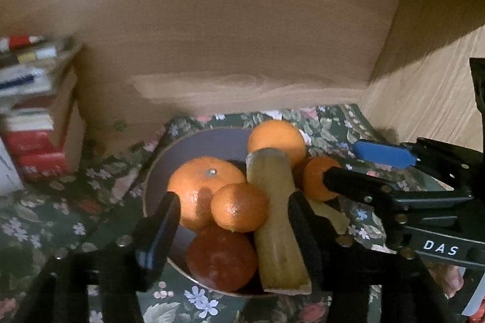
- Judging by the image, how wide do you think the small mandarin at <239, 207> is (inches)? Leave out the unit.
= 1.5
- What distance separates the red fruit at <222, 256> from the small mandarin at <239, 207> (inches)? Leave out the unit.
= 1.3
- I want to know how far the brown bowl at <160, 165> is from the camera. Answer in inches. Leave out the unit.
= 8.4
